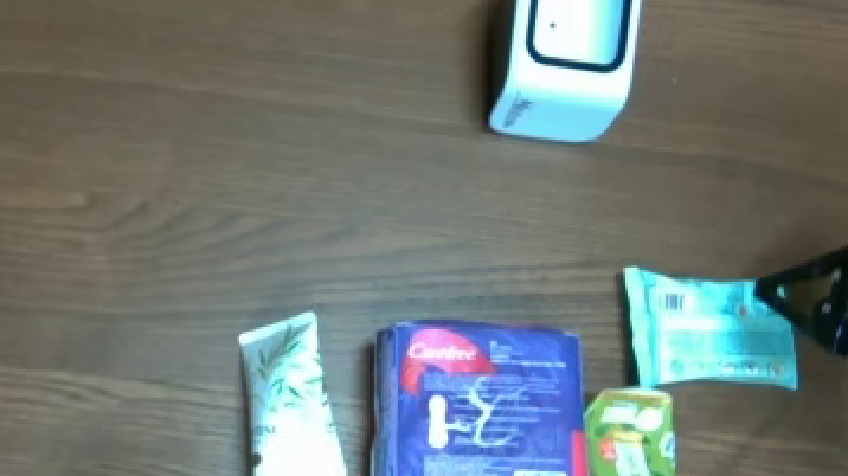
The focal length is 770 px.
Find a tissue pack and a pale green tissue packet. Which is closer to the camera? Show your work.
Tissue pack: pixel (479, 446), depth ≈ 45.7 cm
Pale green tissue packet: pixel (711, 332), depth ≈ 55.6 cm
Compare the depths: 45.7 < 55.6
Closer to the camera: tissue pack
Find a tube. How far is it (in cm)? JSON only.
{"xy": [294, 444], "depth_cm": 44.8}
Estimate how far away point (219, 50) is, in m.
0.559
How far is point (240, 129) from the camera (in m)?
0.547
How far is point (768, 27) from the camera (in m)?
0.645
